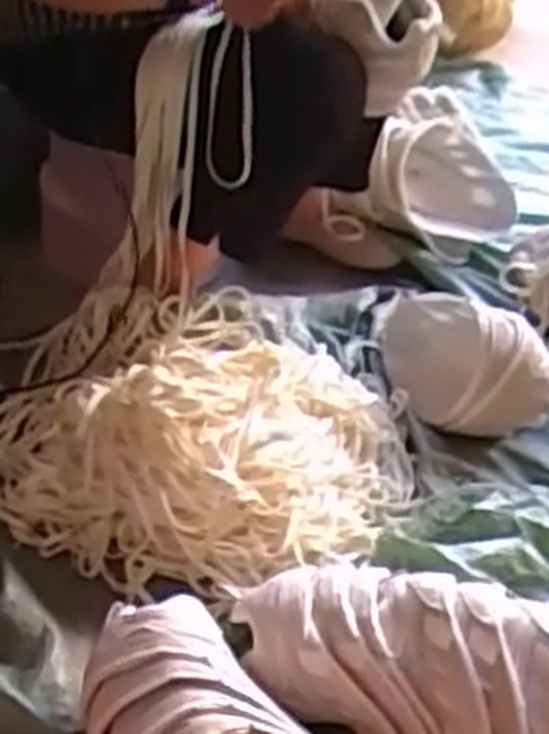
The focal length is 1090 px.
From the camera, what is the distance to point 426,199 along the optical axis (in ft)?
5.193

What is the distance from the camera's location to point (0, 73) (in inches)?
54.27

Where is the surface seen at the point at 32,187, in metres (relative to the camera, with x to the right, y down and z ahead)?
(-0.316, -0.233, 1.459)

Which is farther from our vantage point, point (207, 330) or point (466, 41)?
point (466, 41)

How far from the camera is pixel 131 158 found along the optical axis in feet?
4.330

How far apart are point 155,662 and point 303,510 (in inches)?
12.05

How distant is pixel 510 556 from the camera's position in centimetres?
105.8

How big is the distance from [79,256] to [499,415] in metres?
0.594

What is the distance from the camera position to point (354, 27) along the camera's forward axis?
1.178 m

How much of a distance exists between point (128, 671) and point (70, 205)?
726 millimetres

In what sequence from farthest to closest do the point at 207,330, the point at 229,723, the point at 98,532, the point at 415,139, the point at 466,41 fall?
the point at 466,41
the point at 415,139
the point at 207,330
the point at 98,532
the point at 229,723

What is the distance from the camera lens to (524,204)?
69.28 inches

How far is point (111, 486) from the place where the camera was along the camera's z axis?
43.16 inches

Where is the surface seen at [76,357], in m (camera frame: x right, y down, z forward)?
(-0.236, -0.010, 1.315)

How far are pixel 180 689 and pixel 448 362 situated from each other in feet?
2.328

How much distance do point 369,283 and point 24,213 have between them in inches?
18.75

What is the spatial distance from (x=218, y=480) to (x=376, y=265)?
57.8 centimetres

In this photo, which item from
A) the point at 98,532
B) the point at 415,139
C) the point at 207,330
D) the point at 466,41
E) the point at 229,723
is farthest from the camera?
the point at 466,41

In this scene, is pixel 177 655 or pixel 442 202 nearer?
pixel 177 655

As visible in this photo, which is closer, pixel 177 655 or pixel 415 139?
pixel 177 655

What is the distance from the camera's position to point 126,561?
3.654ft

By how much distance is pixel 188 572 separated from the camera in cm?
109.9

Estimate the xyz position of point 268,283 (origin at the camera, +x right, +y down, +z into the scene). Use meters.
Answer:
(-0.007, -0.110, 1.471)
